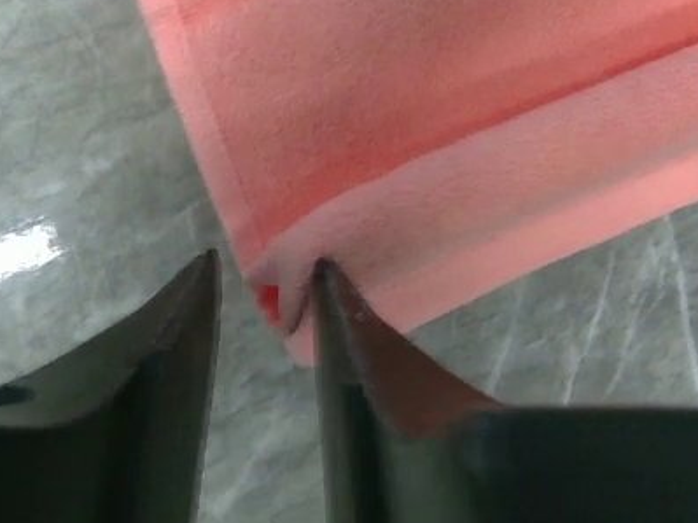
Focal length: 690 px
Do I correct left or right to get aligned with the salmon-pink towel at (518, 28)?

Right

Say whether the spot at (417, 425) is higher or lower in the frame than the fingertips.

Lower

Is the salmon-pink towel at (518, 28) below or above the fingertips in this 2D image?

Above

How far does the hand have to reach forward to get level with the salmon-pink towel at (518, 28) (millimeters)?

Roughly 57mm

